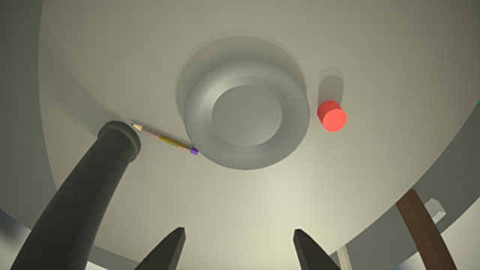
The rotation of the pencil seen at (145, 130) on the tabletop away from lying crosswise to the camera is 28°.
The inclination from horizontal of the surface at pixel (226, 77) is 22°.
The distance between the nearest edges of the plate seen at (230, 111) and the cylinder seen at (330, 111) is 0.018 metres.
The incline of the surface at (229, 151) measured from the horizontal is 22°.
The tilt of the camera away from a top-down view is 34°.
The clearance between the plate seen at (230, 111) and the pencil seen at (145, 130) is 0.015 metres.
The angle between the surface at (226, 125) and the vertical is 90°.
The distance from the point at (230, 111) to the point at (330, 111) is 0.155 metres.
